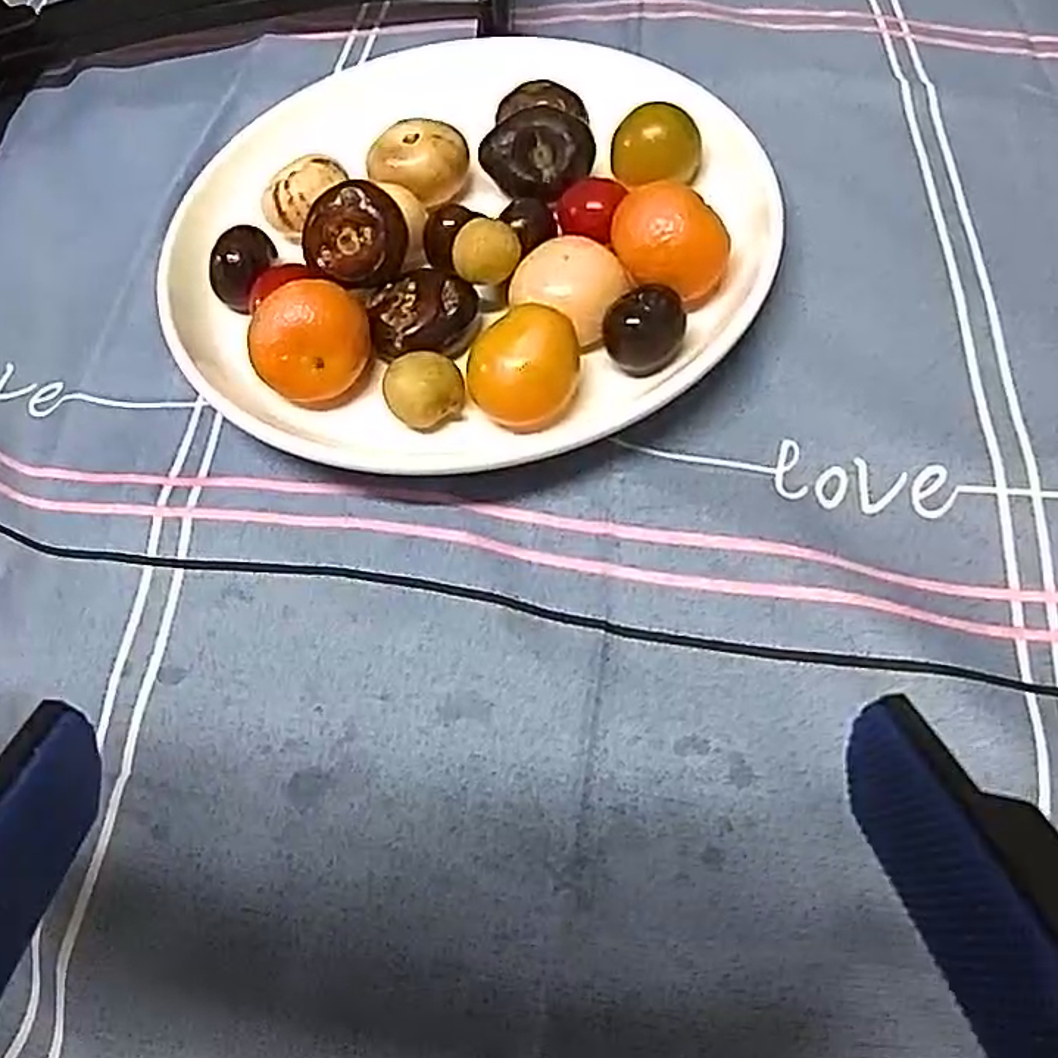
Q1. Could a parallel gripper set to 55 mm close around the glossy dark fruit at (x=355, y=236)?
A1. Yes

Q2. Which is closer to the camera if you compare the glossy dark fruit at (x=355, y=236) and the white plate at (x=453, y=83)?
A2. The glossy dark fruit

